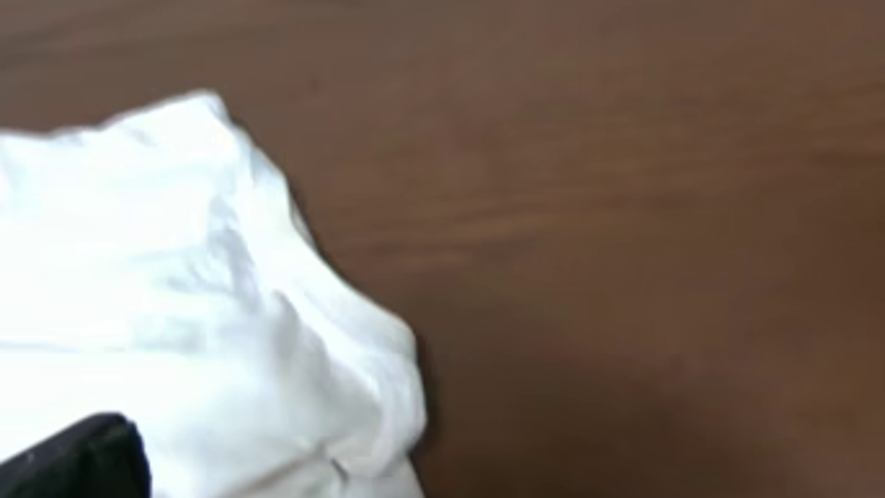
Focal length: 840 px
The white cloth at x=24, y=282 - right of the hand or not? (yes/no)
no
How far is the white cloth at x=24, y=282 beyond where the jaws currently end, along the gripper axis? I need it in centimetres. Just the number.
17.5
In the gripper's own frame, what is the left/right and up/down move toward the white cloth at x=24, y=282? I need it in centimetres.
18.4 to the left / 9.8 down
